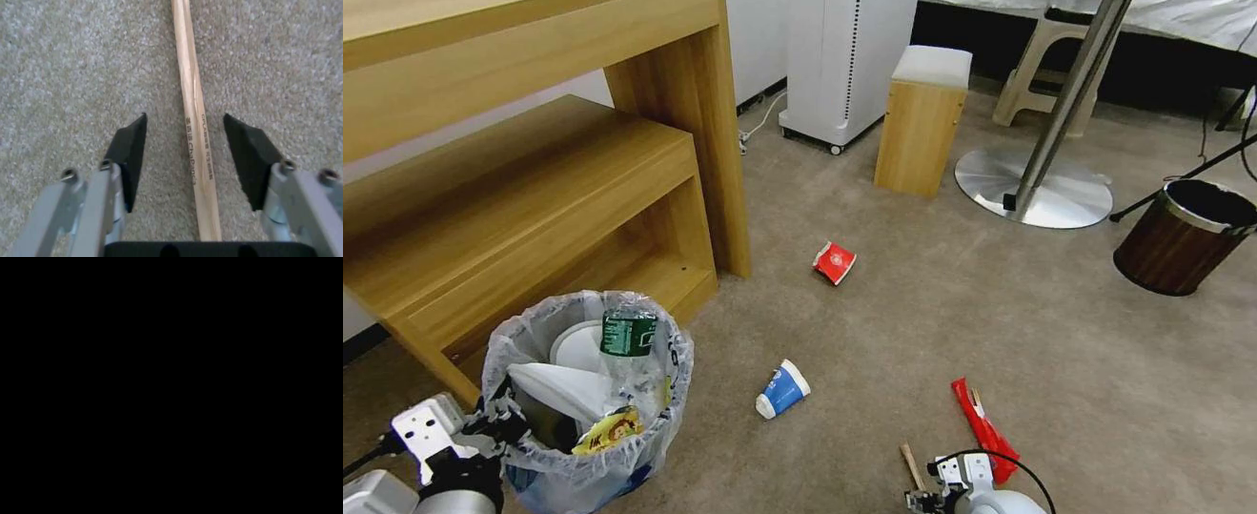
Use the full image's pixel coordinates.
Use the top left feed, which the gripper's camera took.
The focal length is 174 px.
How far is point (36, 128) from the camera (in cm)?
18.5
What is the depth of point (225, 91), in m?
0.167
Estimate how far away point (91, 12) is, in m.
0.179
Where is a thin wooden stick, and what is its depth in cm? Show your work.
Pixel: (194, 143)
Edges: (185, 121), (205, 119)
Apparent span = √((205 − 185)² + (121 − 119)²) = 20 px
Real span ≈ 1.8 cm
Distance = focal length × real span / apparent span = 174 × 1.8 / 20 = 15.7 cm
